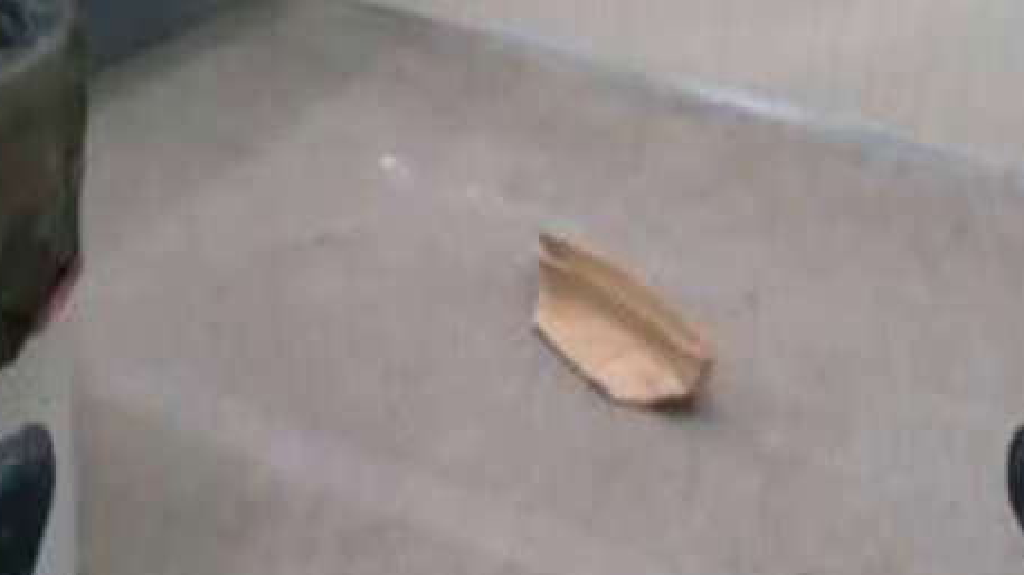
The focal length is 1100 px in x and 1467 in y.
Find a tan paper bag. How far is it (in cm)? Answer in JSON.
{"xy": [618, 323], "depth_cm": 90.0}
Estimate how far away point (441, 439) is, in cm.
75.5
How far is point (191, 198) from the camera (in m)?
1.043
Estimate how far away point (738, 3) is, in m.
1.372
